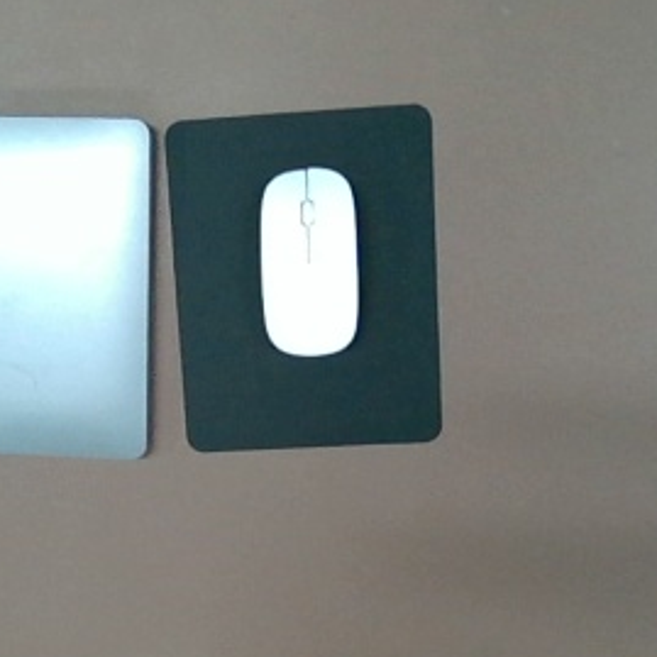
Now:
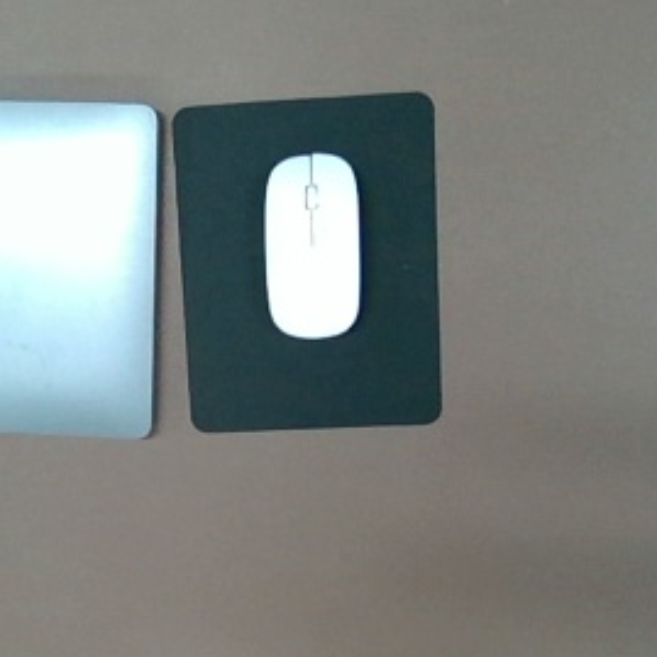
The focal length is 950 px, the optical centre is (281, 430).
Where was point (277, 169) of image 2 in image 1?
[272, 184]
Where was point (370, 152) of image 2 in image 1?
[366, 166]
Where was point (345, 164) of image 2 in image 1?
[341, 179]
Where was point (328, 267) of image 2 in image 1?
[325, 284]
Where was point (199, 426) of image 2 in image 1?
[195, 445]
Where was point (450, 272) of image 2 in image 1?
[450, 287]
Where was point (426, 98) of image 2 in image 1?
[423, 111]
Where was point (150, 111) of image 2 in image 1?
[142, 125]
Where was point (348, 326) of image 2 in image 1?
[346, 343]
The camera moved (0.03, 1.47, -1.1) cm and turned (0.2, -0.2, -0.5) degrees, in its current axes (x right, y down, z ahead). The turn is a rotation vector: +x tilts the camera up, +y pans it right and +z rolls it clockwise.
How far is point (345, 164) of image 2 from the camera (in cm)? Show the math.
Match in image 1: (341, 179)
Lens distortion: small
With the camera's turn undone = (341, 179) rotated by (-0.2, 0.2, 0.5) degrees = (346, 183)
Disparity in y = 183 − 164 = 19 px
Pixels from centre = 183 − 430 = -247 px
Depth = (focal length × move down − pixels from centre × move ahead) / disparity = (950 × 1.47 − (-247) × (-1.1)) / 19 = (1396.5 − 271.7) / 19 = 1124.8 / 19 = 59.2 cm
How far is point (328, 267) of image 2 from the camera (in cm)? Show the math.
Match in image 1: (325, 284)
Lens distortion: small
With the camera's turn undone = (325, 284) rotated by (-0.2, 0.2, 0.5) degrees = (330, 288)
Disparity in y = 288 − 267 = 21 px
Pixels from centre = 288 − 430 = -142 px
Depth = (focal length × move down − pixels from centre × move ahead) / disparity = (950 × 1.47 − (-142) × (-1.1)) / 21 = (1396.5 − 156.2) / 21 = 1240.3 / 21 = 59.1 cm
